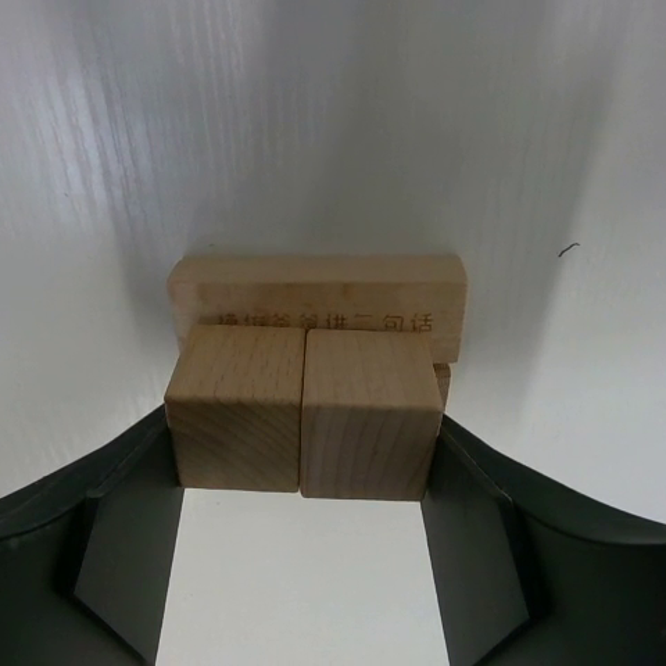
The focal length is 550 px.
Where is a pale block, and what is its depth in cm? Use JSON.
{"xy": [235, 387], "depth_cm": 12.0}
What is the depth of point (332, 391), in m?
0.118
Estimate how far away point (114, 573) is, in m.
0.089
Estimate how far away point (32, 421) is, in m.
0.187
